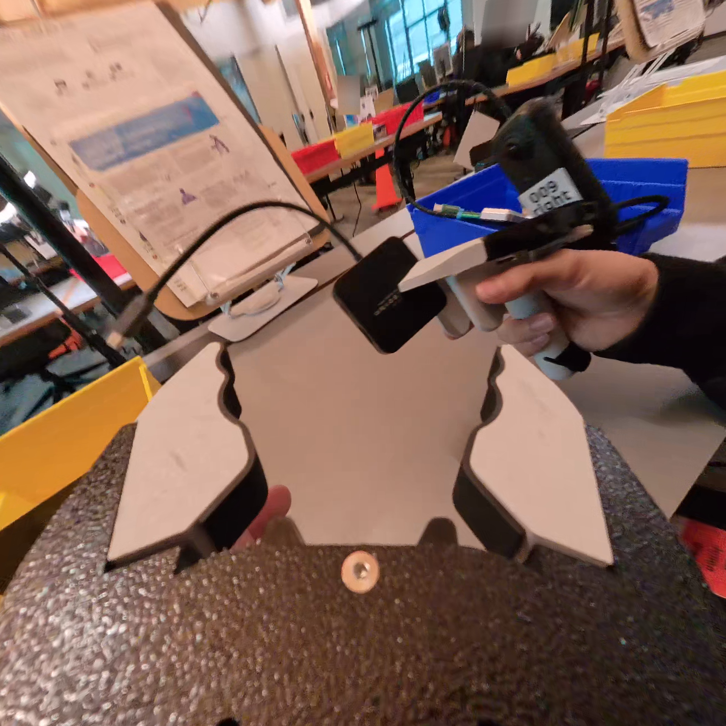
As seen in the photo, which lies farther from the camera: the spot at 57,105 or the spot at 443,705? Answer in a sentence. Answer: Depth comparison of the spot at 57,105 and the spot at 443,705: the farther is the spot at 57,105.
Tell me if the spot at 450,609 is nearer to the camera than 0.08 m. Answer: Yes.
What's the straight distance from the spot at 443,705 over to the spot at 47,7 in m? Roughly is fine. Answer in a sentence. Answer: Measured point to point, the spot at 443,705 and the spot at 47,7 are 7.36 m apart.
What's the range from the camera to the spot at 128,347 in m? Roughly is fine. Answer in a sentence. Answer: The spot at 128,347 sits 2.67 m from the camera.
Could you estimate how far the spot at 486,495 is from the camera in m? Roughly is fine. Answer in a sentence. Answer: Along the camera's viewing axis, the spot at 486,495 is 0.07 m out.
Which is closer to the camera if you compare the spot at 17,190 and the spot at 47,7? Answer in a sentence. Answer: Of the spot at 17,190 and the spot at 47,7, nearest the camera position is the spot at 17,190.
